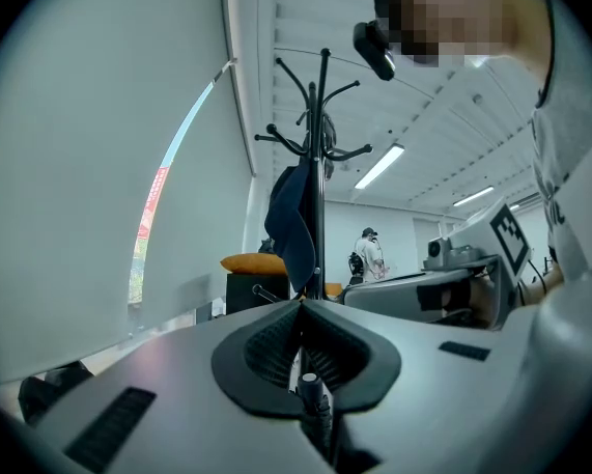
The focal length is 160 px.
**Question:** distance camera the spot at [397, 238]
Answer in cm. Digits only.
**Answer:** 346.8

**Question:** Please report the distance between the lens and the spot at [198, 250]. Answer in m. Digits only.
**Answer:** 0.936

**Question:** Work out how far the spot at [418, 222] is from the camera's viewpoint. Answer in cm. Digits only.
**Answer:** 361.0

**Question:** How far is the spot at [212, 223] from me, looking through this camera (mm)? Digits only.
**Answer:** 1118

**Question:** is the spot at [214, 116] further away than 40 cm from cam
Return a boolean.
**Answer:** true

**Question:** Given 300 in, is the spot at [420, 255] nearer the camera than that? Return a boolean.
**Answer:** true

